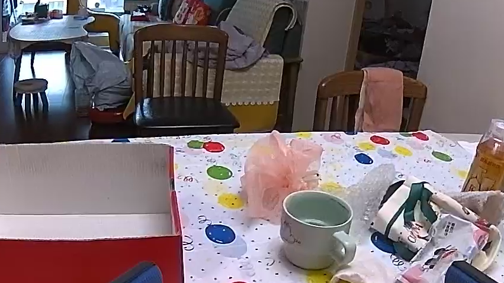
**Question:** With the gripper camera view in mind, would the green mug be wider than 36 millimeters? Format: JSON
**Answer:** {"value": true}

**Question:** Which direction, right or left, gets the green mug over to the red cardboard box seen at (37,220)? Format: JSON
**Answer:** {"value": "left"}

